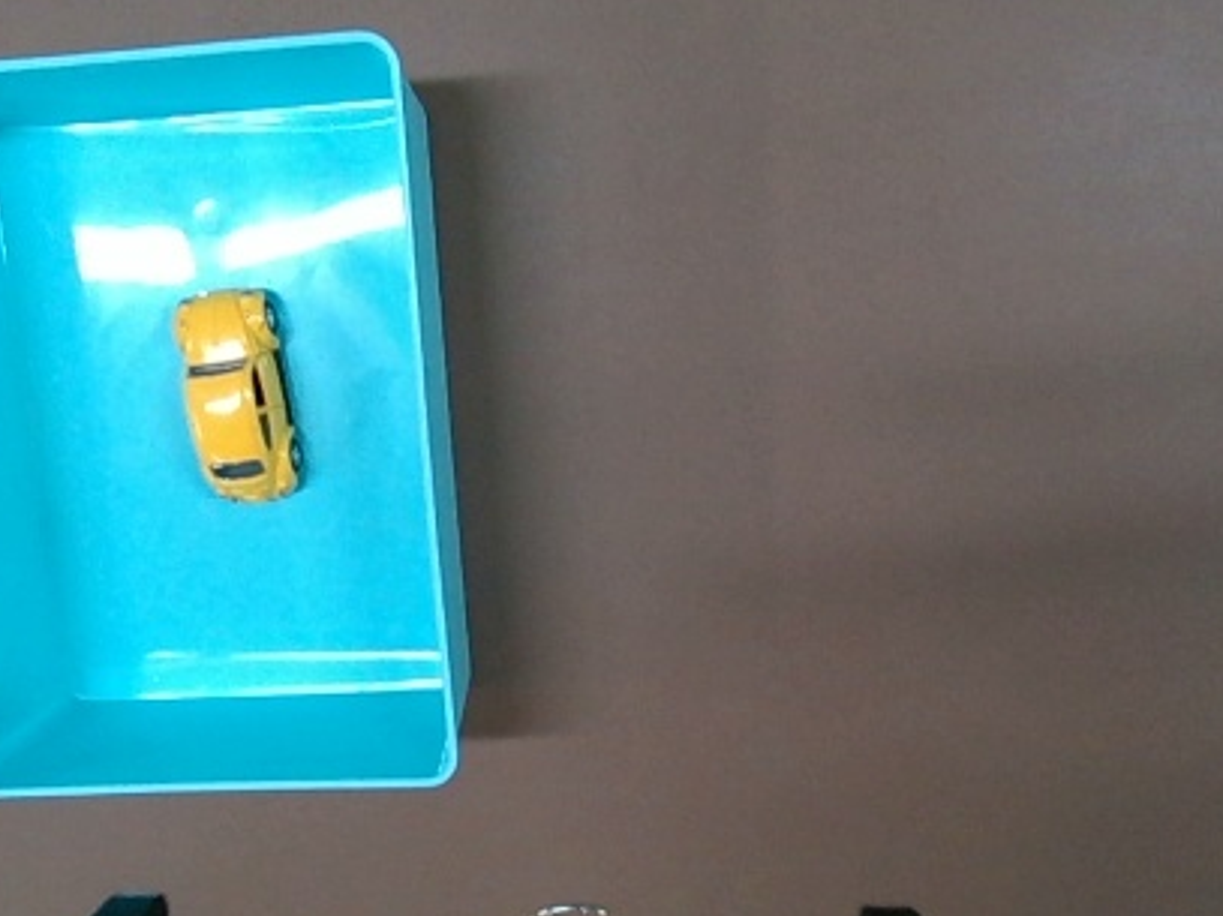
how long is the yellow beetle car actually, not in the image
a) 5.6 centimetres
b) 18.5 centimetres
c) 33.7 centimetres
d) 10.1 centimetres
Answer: d)
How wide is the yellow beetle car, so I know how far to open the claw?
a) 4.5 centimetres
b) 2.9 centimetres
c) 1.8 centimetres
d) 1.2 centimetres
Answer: a)
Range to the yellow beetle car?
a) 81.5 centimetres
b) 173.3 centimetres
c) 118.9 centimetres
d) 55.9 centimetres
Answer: d)
